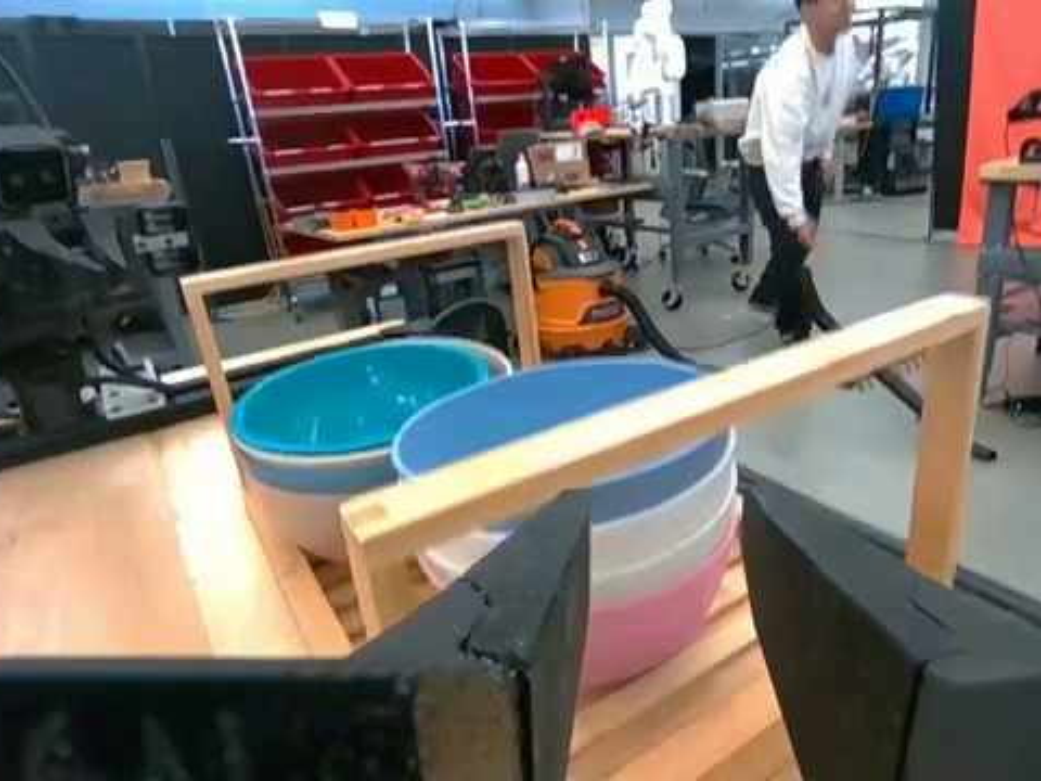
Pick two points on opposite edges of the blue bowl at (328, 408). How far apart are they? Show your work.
Physical size ~ 14.8 cm
Opposite edges: (233, 424), (486, 374)
Apparent size = sqrt((486 - 233)**2 + (424 - 374)**2) = 258 px
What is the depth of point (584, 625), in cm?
9.4
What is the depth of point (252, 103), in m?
3.838
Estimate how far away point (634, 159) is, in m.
3.699
